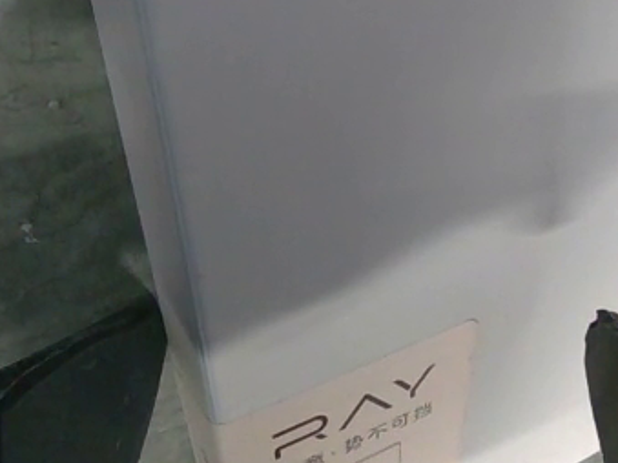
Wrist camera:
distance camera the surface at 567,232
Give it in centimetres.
17 centimetres
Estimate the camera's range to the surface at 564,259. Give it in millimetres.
171 millimetres
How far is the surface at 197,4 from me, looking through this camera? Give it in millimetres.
102 millimetres
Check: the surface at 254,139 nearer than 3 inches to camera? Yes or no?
no
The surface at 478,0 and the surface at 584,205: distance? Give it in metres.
0.06 metres
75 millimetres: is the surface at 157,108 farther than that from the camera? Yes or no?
yes
